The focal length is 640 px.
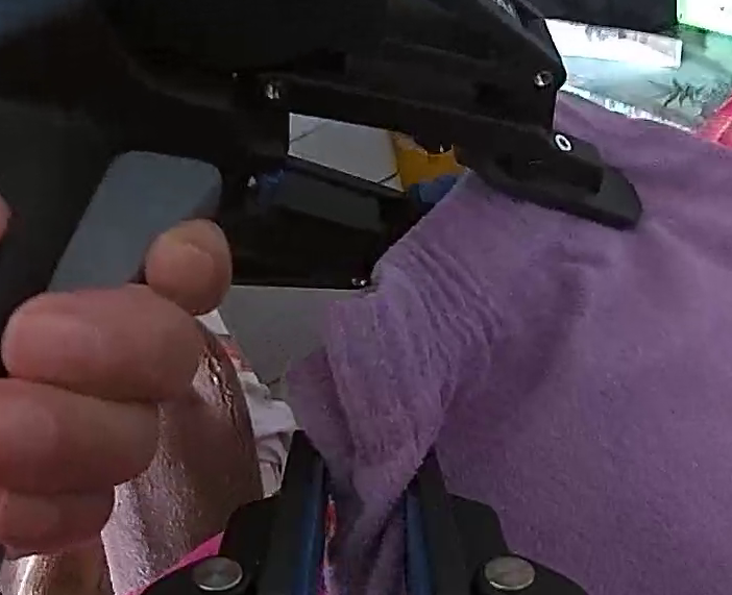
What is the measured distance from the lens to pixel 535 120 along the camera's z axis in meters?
0.128

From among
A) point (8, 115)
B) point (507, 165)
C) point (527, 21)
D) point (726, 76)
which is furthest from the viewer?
point (726, 76)

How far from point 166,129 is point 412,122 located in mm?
47

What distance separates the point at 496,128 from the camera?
12.6 cm

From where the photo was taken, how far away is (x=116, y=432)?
0.272 feet

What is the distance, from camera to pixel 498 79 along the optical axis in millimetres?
115

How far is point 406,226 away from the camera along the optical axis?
0.160 metres

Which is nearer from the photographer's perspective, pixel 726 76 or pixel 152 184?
pixel 152 184

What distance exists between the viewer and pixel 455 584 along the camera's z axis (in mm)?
75

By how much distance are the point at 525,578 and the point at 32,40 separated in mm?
98

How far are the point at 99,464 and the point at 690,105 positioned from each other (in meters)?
0.522

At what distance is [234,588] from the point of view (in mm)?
73

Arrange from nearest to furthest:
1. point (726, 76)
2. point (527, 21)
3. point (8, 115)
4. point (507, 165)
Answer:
point (8, 115), point (527, 21), point (507, 165), point (726, 76)

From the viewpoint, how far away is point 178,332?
0.089m

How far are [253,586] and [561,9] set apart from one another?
654 mm

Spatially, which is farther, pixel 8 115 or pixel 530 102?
pixel 530 102

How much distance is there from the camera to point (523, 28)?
106 mm

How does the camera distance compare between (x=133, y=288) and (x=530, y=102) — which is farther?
(x=530, y=102)

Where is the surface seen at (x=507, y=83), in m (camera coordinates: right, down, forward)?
(0.027, -0.041, 0.116)

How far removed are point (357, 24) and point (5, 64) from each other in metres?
0.054

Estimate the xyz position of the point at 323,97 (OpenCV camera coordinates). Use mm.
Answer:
(-7, -34, 106)

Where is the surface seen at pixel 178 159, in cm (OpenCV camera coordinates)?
(-3.0, -2.2, 9.9)

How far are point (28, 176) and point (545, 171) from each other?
11.0 centimetres
